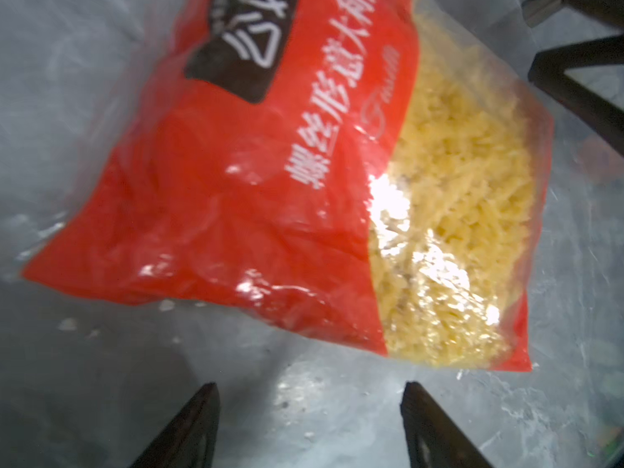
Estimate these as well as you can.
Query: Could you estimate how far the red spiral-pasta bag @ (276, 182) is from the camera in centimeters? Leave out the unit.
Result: 8
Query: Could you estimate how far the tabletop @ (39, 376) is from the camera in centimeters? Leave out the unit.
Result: 8
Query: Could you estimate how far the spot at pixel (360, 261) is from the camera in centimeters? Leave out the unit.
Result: 10
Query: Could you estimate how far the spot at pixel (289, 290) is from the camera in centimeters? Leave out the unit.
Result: 9
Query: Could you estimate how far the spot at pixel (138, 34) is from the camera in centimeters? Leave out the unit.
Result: 10
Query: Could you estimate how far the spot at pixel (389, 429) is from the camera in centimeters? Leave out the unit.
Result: 14
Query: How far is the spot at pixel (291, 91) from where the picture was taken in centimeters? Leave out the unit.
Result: 8
